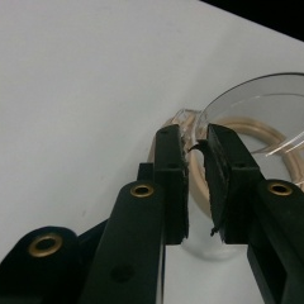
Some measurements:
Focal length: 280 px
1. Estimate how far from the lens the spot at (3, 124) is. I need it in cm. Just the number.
27.9
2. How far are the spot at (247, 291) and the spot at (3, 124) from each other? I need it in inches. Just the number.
10.6
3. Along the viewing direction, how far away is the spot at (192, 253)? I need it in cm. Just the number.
23.0
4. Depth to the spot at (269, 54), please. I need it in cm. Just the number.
38.6
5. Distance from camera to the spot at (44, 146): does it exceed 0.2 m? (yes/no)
yes
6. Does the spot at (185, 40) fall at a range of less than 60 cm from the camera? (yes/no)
yes
